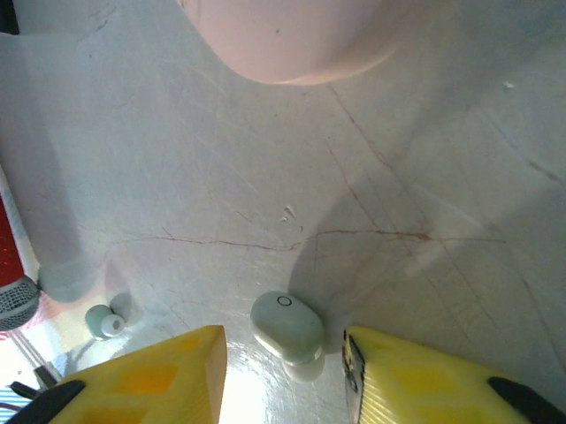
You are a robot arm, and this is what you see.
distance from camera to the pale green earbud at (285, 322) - 92 mm
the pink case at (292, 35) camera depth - 50 mm
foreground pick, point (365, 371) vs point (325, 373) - point (365, 371)
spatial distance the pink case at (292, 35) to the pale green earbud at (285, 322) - 70 mm
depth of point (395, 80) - 66 mm
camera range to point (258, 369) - 127 mm
